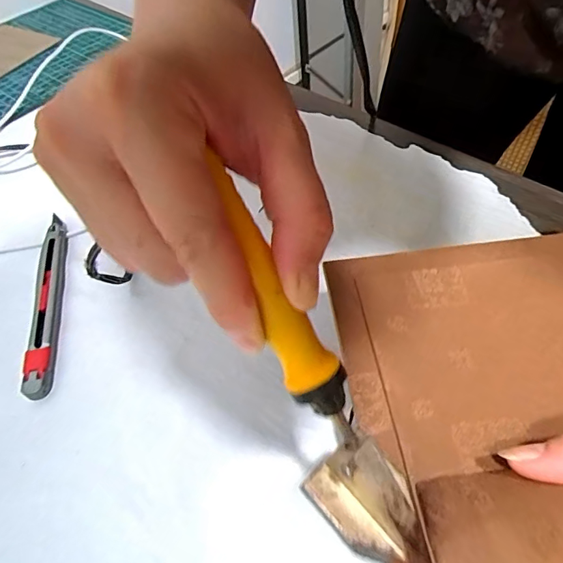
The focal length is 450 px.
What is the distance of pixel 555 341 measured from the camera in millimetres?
226

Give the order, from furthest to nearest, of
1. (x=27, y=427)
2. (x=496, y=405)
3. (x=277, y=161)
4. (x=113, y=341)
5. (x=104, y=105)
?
(x=113, y=341)
(x=27, y=427)
(x=496, y=405)
(x=277, y=161)
(x=104, y=105)

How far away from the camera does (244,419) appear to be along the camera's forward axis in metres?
0.254

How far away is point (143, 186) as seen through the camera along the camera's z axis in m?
0.128

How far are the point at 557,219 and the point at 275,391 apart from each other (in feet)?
0.818

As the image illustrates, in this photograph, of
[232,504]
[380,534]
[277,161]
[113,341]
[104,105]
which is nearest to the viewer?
[104,105]

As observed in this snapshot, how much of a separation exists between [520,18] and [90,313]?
0.414m

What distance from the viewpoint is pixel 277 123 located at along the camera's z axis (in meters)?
0.148

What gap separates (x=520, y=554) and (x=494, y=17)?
1.358 feet

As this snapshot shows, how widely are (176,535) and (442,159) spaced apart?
32.9 centimetres

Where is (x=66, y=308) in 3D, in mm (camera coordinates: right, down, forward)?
(-149, 19, 312)

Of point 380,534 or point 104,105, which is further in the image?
point 380,534

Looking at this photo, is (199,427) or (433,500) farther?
(199,427)

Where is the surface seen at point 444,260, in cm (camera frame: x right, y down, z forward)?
(9.3, -1.2, 25.8)

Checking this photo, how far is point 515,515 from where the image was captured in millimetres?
152

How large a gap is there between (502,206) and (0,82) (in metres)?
0.535

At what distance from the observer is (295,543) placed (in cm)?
22.4

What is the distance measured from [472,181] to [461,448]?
235 millimetres

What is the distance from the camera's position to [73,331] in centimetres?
30.4

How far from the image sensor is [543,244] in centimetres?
26.3

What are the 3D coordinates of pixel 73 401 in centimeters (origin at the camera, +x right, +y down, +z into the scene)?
(-12.5, 7.2, 27.1)

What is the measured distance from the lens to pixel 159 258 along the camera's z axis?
0.453 ft
